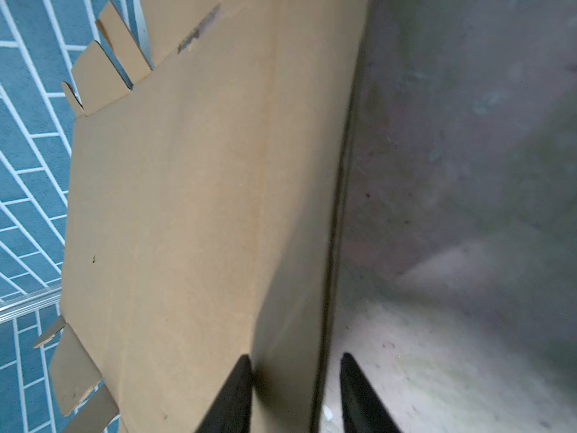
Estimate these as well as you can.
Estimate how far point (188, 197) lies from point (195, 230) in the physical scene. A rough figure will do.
About 20 millimetres, straight-line.
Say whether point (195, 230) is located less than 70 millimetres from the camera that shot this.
Nope.
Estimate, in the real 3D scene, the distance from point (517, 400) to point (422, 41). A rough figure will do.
113 millimetres
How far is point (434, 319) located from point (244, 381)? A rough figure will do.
roughly 75 millimetres
